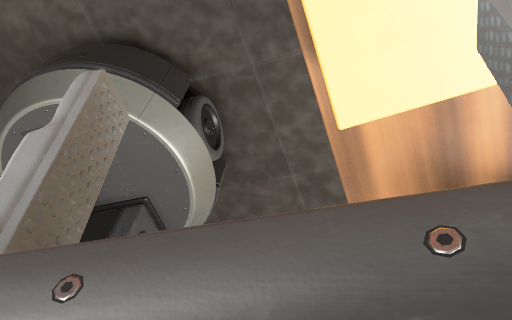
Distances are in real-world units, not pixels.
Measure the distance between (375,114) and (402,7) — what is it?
0.207 feet

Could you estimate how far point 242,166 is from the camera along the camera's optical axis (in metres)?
1.394

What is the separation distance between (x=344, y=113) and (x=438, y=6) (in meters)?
0.076

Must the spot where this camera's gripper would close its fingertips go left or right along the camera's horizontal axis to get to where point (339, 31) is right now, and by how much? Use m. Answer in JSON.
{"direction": "right", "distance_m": 0.036}

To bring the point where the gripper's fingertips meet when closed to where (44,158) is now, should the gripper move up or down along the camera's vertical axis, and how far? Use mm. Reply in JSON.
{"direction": "down", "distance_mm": 30}

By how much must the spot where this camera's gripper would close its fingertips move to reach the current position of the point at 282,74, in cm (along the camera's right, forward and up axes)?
(5.7, 106.4, 18.0)

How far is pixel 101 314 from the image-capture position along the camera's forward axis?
0.208 ft

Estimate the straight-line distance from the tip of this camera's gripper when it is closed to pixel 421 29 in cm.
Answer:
14.5

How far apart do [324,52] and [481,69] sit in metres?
0.090

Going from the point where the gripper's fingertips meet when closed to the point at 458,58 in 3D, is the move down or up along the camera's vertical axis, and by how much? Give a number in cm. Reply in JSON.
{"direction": "up", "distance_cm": 2.6}

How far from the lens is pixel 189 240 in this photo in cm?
6.9

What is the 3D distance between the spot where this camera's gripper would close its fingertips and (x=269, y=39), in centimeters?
104.8

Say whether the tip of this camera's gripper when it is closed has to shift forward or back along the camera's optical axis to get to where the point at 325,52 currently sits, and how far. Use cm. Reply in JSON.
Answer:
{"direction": "forward", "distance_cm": 12.1}

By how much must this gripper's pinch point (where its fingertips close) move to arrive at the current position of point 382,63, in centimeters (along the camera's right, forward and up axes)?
(6.2, 12.5, 2.3)

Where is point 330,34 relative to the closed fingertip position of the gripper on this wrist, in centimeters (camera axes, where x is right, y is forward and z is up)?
(3.2, 11.6, 3.7)

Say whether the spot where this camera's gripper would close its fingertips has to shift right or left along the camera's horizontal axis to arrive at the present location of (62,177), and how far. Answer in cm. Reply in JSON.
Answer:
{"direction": "left", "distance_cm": 5.7}

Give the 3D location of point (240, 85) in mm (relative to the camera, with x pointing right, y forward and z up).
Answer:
(-39, 1246, 189)

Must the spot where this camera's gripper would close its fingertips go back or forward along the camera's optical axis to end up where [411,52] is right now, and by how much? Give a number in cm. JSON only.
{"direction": "forward", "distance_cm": 12.1}

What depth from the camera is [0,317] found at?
68mm

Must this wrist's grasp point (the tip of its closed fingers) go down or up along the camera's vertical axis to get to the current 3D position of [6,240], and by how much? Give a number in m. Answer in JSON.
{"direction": "down", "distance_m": 0.047}
